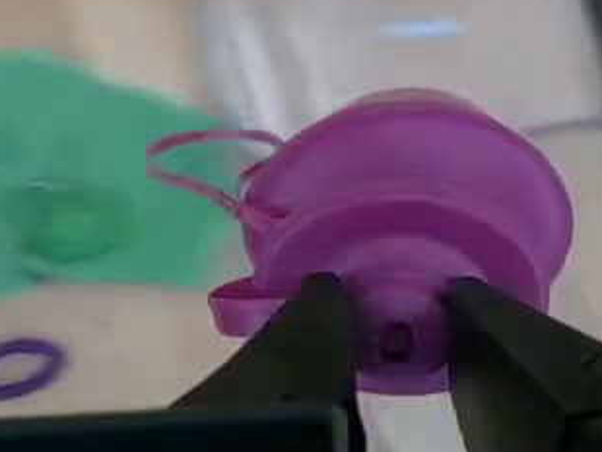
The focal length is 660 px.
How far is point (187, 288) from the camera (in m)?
0.387
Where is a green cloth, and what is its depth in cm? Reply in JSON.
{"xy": [24, 206], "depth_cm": 37.3}
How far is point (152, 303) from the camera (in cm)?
38.4
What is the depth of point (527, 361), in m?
0.074
